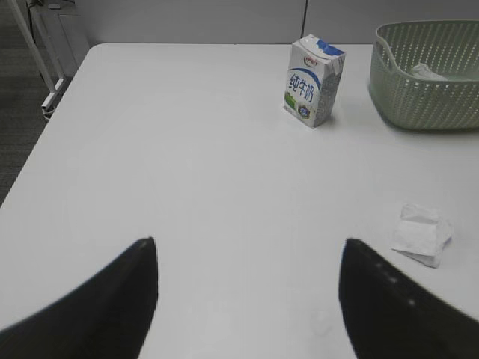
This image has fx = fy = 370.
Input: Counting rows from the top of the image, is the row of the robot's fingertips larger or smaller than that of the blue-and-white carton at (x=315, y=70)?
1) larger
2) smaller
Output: 1
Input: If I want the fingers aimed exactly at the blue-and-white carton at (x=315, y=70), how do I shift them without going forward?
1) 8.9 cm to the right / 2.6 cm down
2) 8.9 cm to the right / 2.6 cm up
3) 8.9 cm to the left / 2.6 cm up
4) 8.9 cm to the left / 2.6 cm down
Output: 2
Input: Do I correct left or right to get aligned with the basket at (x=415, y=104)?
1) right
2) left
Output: 1
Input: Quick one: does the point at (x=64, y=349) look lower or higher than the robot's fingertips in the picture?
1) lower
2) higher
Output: 1
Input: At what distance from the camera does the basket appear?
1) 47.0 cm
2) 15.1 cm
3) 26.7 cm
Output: 1
